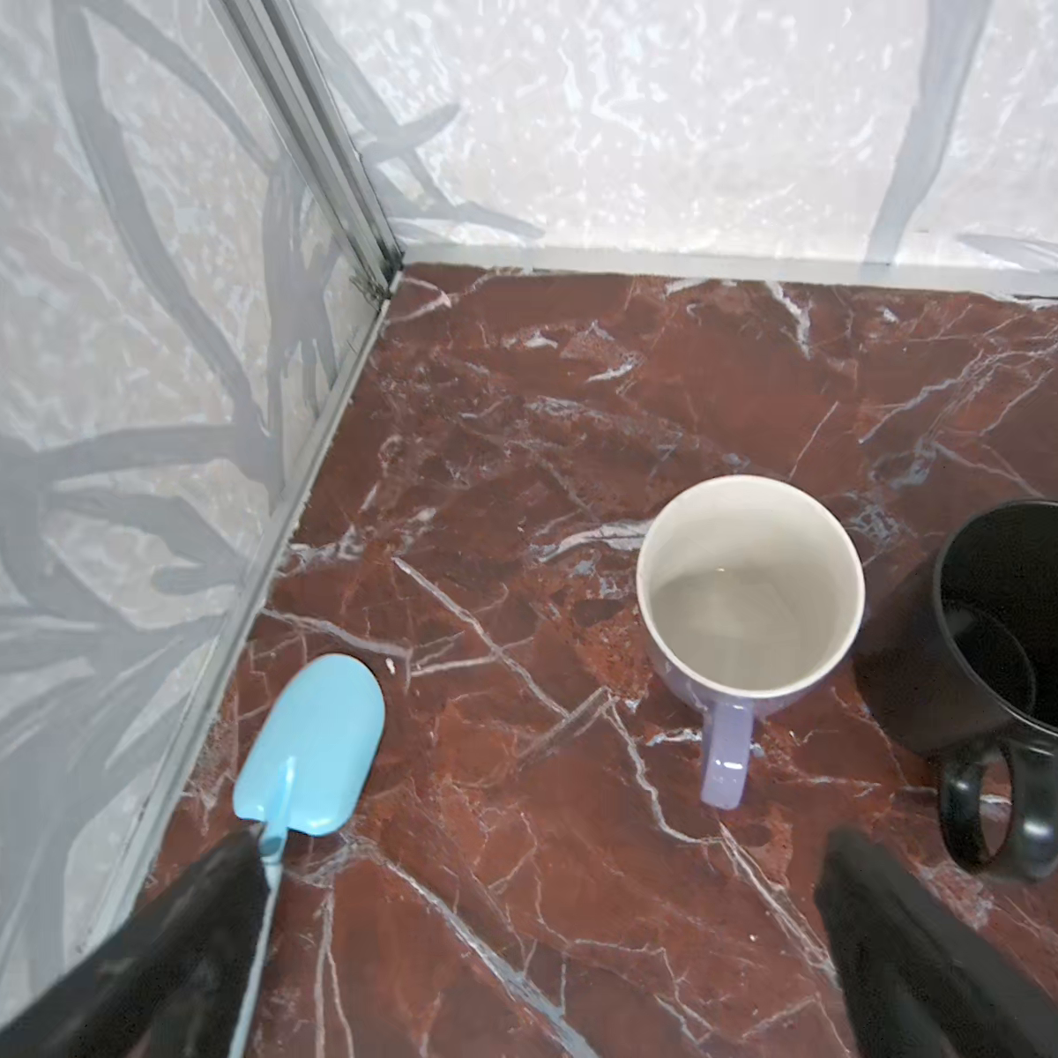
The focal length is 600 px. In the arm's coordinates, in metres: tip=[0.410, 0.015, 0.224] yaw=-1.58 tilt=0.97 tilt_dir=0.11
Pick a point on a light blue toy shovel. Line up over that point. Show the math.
Light blue toy shovel: at (313, 751)
Going straight down, the gripper lands at: (618, 871)
Gap right in the image ≈ -0.154 m
Gap up in the image ≈ 0.053 m
Image right, in the arm's axes = (cos(yaw), sin(yaw)) = (cos(-1.58), sin(-1.58)) = (-0.009, -1.000)
Image up, in the arm's axes = (-sin(yaw), cos(yaw)) = (1.000, -0.009)
Move = gap right · image right + gap up · image up = -0.154 · (-0.009, -1.000) + 0.053 · (1.000, -0.009) = (0.054, 0.154) m
Target = tip + move = (0.410, 0.015) + (0.054, 0.154) = (0.464, 0.169) m
Length of the move = √(0.054² + 0.154²) = 0.163 m
Lined up before the move (within 0.02 m)? 0.163 ≥ 0.02, so no
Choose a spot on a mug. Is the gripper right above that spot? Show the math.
Mug: at (1031, 651)
Going straight down, the gripper lands at: (618, 871)
Gap right in the image ≈ 0.198 m
Gap up in the image ≈ 0.082 m
Image right, in the arm's axes = (cos(yaw), sin(yaw)) = (cos(-1.58), sin(-1.58)) = (-0.009, -1.000)
Image up, in the arm's axes = (-sin(yaw), cos(yaw)) = (1.000, -0.009)
Move = gap right · image right + gap up · image up = 0.198 · (-0.009, -1.000) + 0.082 · (1.000, -0.009) = (0.080, -0.199) m
Target = tip + move = (0.410, 0.015) + (0.080, -0.199) = (0.490, -0.184) m
Length of the move = √(0.080² + (-0.199)²) = 0.214 m
Lined up (within 0.02 m)? 0.214 ≥ 0.02, so no
